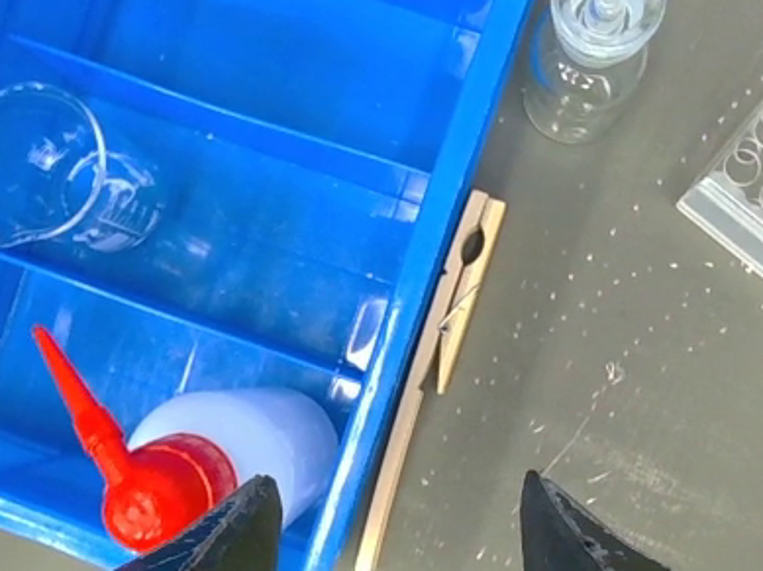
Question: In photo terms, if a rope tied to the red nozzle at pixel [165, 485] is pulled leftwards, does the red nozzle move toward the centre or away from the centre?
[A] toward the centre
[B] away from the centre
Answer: [B]

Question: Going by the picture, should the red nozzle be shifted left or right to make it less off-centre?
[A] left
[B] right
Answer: [B]

